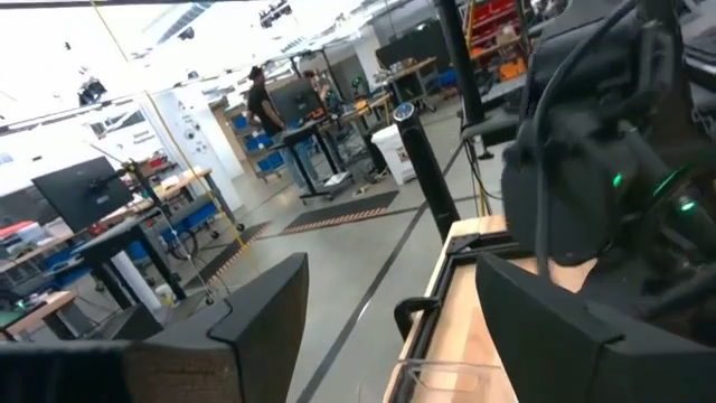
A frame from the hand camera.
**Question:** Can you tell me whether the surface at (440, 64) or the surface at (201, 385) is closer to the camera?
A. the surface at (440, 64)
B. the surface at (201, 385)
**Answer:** B. the surface at (201, 385)

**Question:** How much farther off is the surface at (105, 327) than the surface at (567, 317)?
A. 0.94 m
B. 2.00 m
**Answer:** B. 2.00 m

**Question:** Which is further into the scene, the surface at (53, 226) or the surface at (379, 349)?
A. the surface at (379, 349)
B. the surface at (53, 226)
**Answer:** B. the surface at (53, 226)

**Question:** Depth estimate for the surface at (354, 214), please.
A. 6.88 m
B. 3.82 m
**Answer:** B. 3.82 m

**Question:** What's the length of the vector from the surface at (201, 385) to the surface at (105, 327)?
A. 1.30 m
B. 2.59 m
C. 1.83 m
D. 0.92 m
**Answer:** B. 2.59 m

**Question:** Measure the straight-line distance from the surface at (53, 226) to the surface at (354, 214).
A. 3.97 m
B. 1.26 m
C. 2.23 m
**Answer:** A. 3.97 m

